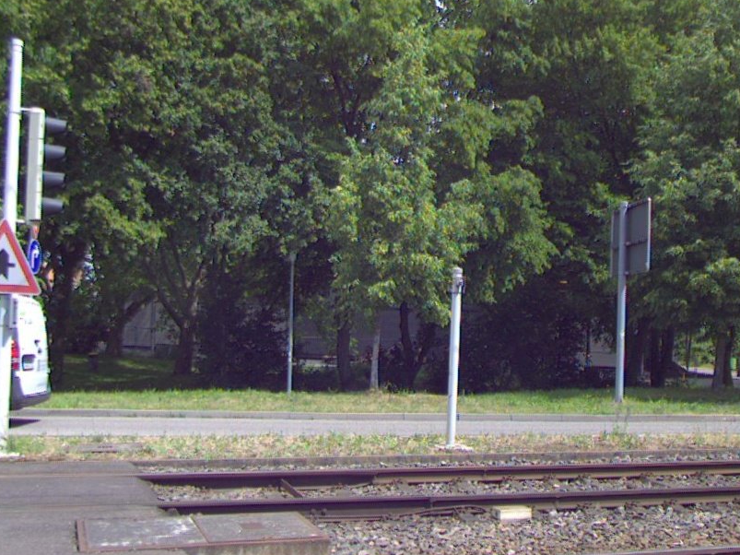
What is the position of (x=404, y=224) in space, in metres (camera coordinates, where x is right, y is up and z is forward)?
(0.72, 1.05, 19.08)

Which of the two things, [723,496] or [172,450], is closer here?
[723,496]

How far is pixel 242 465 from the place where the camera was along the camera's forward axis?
883cm

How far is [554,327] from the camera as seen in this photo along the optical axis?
31.1 metres

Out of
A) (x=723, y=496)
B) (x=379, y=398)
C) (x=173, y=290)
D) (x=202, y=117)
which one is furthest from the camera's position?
(x=173, y=290)

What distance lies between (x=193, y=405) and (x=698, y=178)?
1343cm

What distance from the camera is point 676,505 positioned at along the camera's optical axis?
8233 millimetres

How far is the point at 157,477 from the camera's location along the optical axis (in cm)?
843

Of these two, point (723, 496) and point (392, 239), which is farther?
point (392, 239)

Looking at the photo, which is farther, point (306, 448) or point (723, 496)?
point (306, 448)

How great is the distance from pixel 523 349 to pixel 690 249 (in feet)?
32.8

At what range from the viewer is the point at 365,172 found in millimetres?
18574

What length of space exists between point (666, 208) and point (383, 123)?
24.2ft

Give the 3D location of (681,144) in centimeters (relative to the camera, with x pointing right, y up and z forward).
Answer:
(748, 306, 2200)

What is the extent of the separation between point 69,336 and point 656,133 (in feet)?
50.8

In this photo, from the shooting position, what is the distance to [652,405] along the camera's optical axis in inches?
677

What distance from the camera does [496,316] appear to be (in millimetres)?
30656

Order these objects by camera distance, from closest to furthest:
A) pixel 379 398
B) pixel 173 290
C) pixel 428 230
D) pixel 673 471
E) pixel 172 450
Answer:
1. pixel 172 450
2. pixel 673 471
3. pixel 379 398
4. pixel 428 230
5. pixel 173 290

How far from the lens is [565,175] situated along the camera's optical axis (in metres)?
28.2

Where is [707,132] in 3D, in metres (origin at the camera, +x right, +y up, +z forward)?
(8.34, 3.44, 22.65)

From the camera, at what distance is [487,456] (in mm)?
9798

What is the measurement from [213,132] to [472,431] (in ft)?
43.6

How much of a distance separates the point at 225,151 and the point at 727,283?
12.5 m
